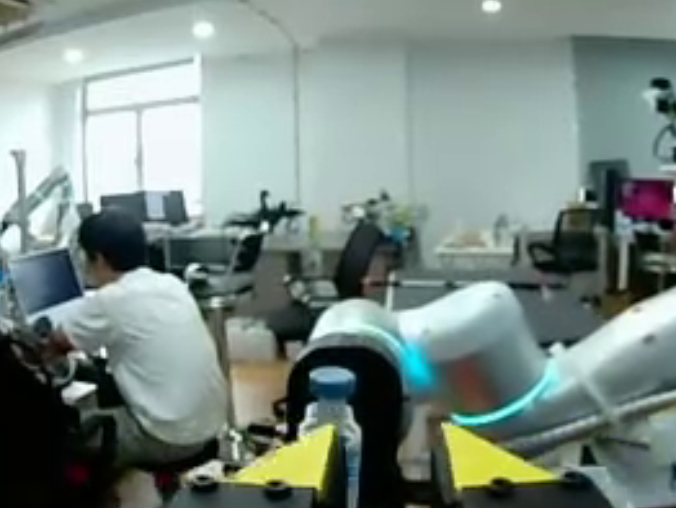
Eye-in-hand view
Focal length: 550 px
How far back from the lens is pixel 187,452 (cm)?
164
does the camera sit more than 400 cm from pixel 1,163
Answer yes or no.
Yes
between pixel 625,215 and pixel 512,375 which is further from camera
pixel 625,215
